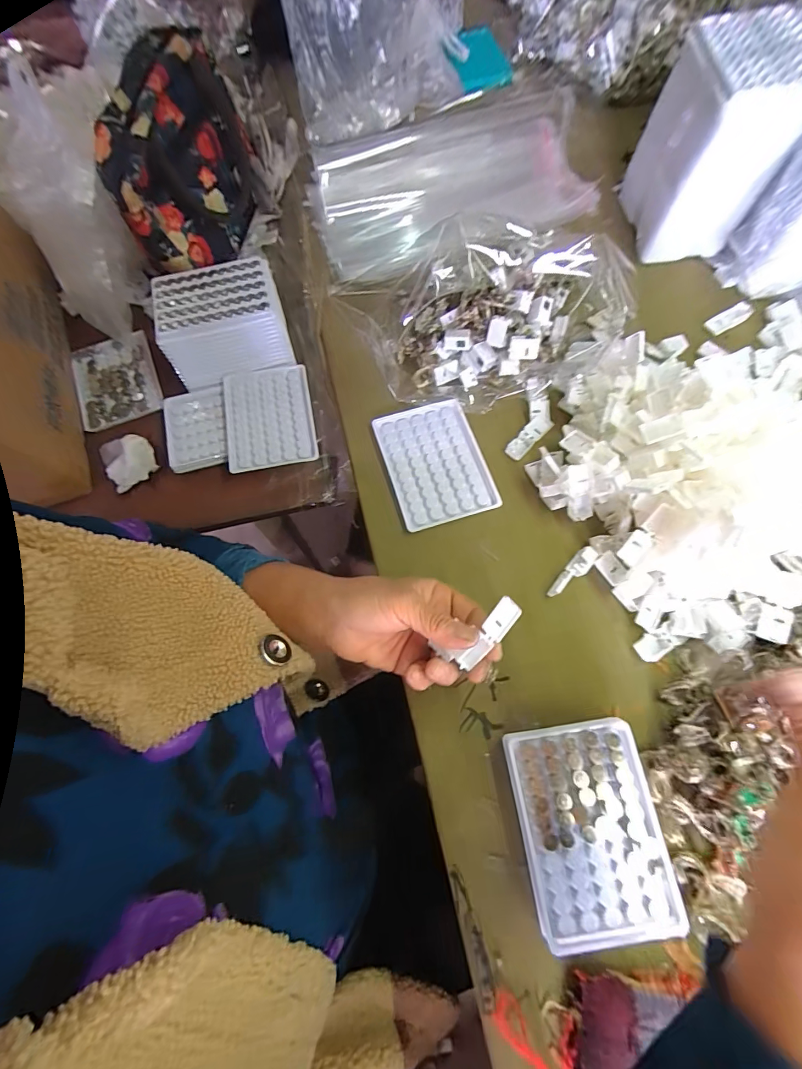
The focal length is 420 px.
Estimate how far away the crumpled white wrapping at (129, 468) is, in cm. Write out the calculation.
Edges: (105, 472), (154, 450)
Real span ≈ 5.9 cm
Span in pixels = √((154 - 105)² + (472 - 450)²) = 54 px
Depth = focal length × real span / span in pixels = 420 × 5.9 / 54 = 45.9 cm
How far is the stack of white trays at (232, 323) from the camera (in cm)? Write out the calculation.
Edges: (155, 340), (282, 307)
Real span ≈ 14.6 cm
Span in pixels = √((282 - 155)² + (340 - 307)²) = 131 px
Depth = focal length × real span / span in pixels = 420 × 14.6 / 131 = 46.8 cm
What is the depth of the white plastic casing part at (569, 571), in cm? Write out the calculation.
Edges: (594, 548), (550, 598)
Real span ≈ 5.9 cm
Span in pixels = √((594 - 550)² + (598 - 548)²) = 67 px
Depth = focal length × real span / span in pixels = 420 × 5.9 / 67 = 37.0 cm
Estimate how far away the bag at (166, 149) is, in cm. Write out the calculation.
Edges: (138, 38), (231, 261)
Real span ≈ 28.0 cm
Span in pixels = √((231 - 138)² + (261 - 38)²) = 242 px
Depth = focal length × real span / span in pixels = 420 × 28.0 / 242 = 48.6 cm
